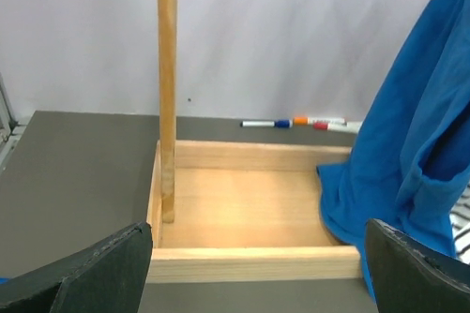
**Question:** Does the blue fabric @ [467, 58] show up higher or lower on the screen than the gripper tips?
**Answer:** Higher.

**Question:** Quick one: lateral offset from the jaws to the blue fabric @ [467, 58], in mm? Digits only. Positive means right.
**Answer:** 215

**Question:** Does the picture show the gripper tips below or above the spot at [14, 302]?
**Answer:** Above.

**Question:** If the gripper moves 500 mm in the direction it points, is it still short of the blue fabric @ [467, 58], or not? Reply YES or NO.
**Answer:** NO.

